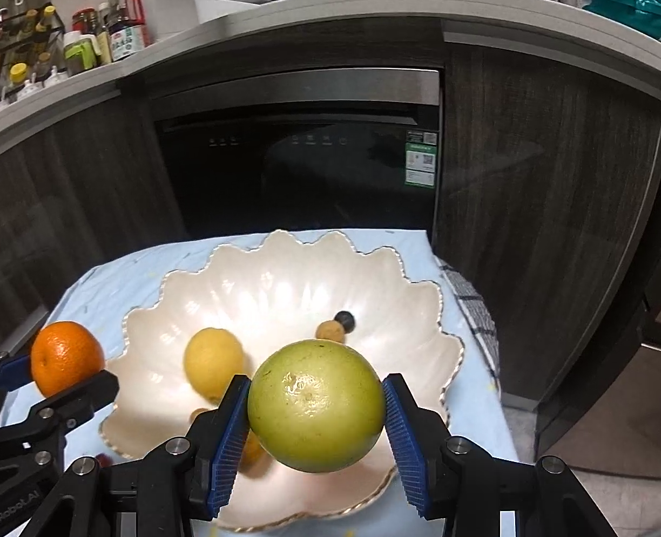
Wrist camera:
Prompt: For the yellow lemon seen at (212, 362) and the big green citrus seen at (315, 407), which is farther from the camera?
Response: the yellow lemon

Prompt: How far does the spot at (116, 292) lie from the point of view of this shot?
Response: approximately 15.5in

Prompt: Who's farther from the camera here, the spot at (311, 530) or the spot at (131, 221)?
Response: the spot at (131, 221)

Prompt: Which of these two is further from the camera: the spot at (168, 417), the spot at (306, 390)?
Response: the spot at (168, 417)

